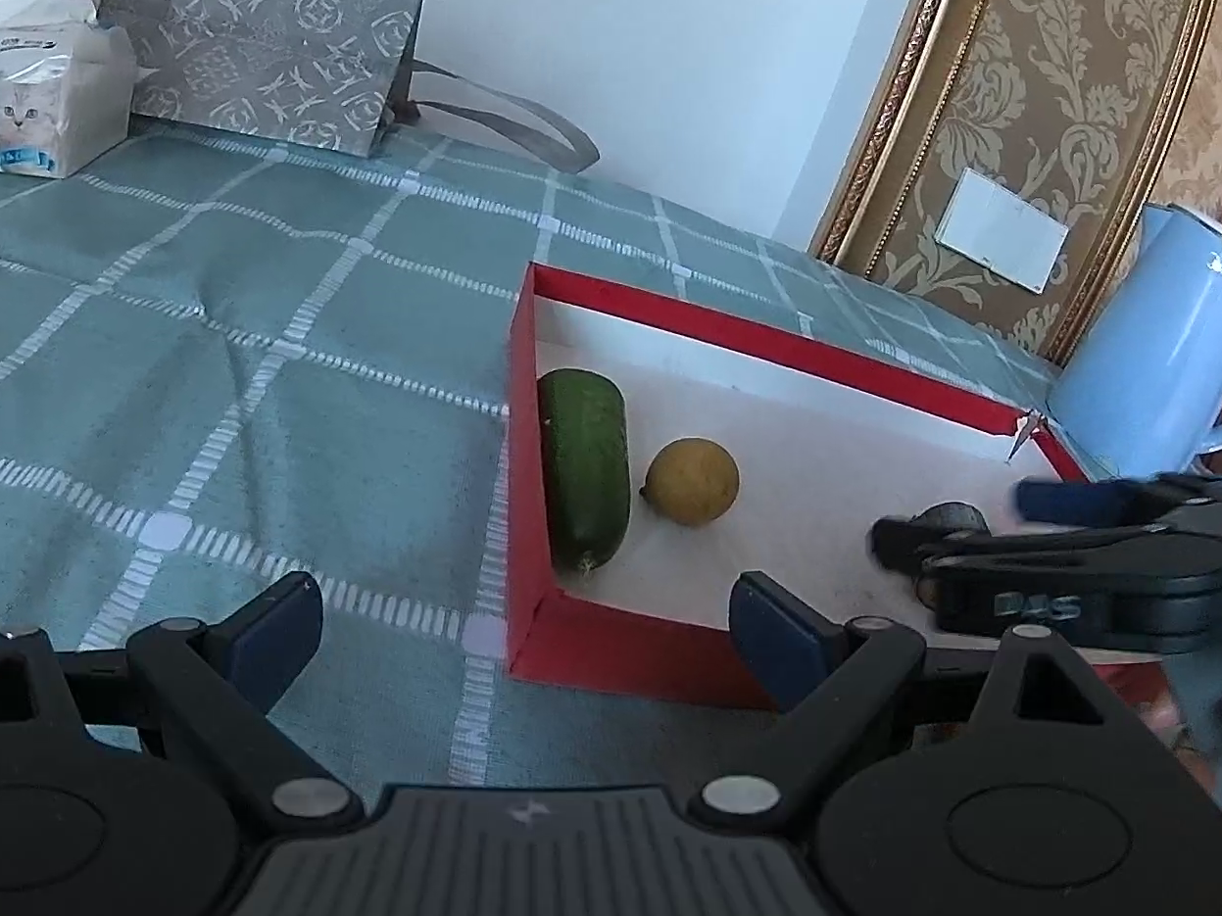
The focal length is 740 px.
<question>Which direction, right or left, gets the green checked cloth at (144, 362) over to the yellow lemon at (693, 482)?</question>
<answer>right</answer>
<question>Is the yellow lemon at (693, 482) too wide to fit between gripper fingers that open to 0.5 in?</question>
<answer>yep</answer>
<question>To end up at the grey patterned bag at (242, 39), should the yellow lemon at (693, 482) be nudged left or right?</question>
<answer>left</answer>
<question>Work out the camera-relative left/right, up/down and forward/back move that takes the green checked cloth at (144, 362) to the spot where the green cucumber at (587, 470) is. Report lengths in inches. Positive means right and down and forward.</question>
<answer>5.9, 1.3, -1.0</answer>
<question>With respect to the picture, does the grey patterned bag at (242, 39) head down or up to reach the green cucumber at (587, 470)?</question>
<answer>down</answer>
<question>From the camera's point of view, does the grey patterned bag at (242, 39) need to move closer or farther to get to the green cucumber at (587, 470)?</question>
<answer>closer</answer>
